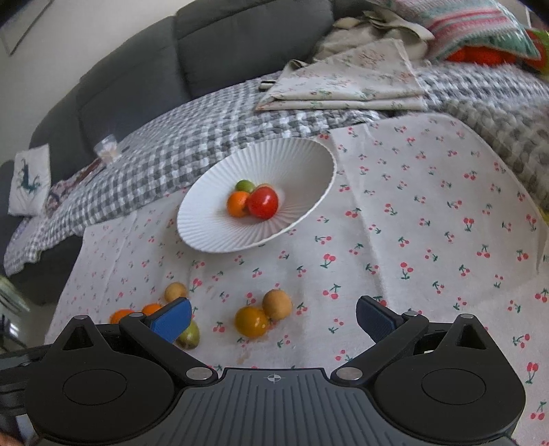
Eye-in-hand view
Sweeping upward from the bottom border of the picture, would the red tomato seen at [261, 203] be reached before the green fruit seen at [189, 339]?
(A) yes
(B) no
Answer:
B
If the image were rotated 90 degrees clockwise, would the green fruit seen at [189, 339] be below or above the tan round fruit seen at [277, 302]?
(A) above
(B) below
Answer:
A
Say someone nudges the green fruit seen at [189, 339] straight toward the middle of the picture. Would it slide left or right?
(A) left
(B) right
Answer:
B
